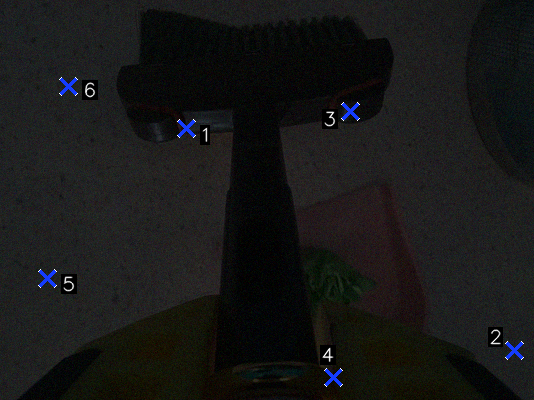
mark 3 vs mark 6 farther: mark 6
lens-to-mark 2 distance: 319 millimetres
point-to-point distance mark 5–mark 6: 120 millimetres
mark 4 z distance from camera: 70 millimetres
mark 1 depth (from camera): 160 millimetres
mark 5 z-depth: 200 millimetres
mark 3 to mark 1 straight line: 80 millimetres
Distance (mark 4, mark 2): 358 millimetres
